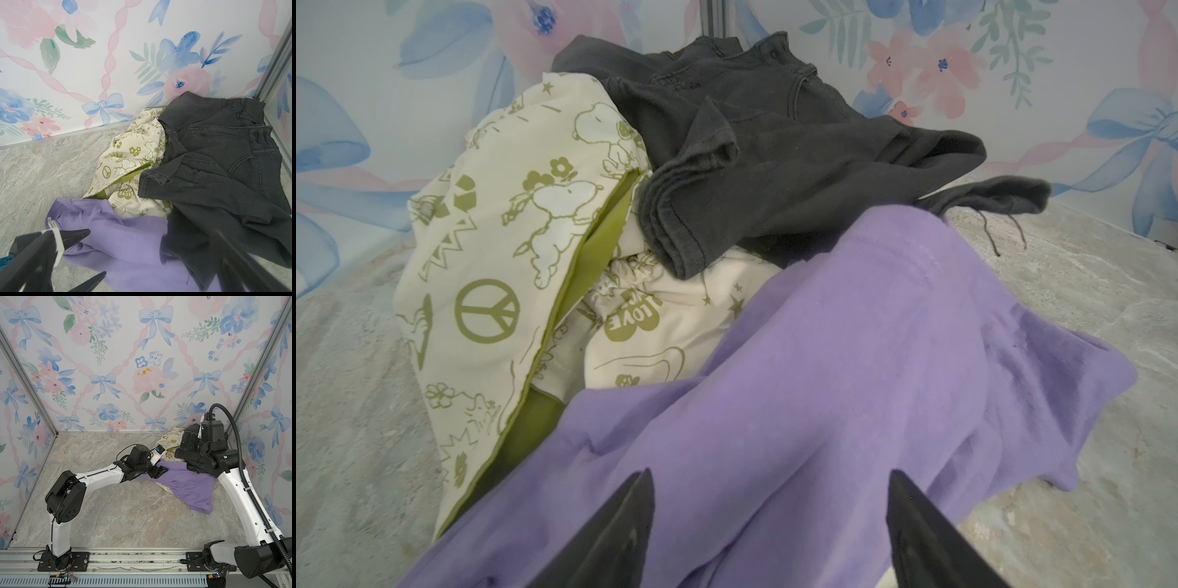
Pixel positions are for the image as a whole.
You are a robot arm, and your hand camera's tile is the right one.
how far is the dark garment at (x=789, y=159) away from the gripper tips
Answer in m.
~0.229 meters
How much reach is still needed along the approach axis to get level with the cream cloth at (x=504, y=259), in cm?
~10.0 centimeters
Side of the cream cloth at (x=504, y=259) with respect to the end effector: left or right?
Left
